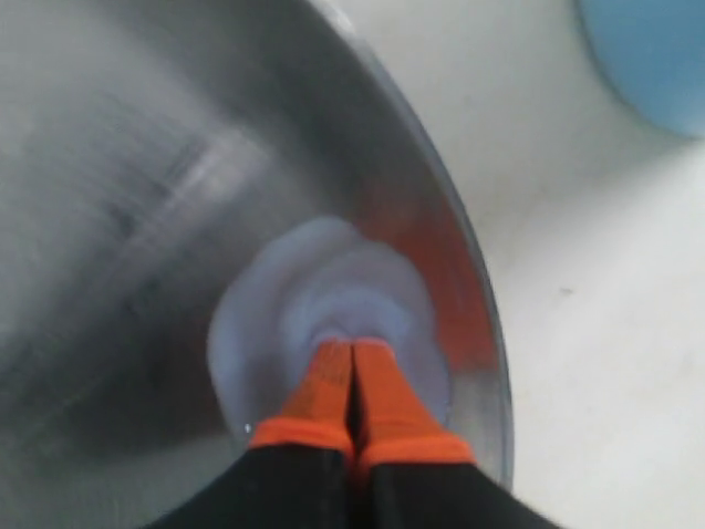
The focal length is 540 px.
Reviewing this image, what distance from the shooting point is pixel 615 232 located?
0.477 ft

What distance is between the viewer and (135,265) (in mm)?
105

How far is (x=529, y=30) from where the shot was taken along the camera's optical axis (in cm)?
12.4

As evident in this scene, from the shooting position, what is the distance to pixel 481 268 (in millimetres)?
131

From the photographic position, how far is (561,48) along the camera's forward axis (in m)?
0.13

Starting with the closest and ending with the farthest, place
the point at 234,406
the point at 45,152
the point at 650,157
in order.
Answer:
the point at 45,152
the point at 234,406
the point at 650,157

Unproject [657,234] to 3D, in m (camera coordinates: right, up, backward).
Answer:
(0.084, 0.008, -0.151)

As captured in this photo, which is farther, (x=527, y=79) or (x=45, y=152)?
(x=527, y=79)

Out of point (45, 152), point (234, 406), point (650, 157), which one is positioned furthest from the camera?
point (650, 157)

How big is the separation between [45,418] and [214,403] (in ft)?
0.10

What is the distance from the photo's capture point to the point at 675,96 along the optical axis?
12.5 cm

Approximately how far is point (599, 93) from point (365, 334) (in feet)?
0.27

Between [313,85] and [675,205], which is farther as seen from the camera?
[675,205]

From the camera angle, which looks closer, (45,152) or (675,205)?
(45,152)

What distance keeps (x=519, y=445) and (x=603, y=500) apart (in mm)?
38

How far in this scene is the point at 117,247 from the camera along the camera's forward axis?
0.339ft

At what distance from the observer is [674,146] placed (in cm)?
14.6

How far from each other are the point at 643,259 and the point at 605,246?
0.01 m

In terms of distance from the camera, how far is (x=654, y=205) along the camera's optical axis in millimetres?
148

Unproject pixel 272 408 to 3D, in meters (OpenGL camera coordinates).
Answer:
(-0.017, -0.031, -0.120)

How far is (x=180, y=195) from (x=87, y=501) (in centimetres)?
6.4

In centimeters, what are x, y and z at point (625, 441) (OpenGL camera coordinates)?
(7.9, -5.1, -16.2)
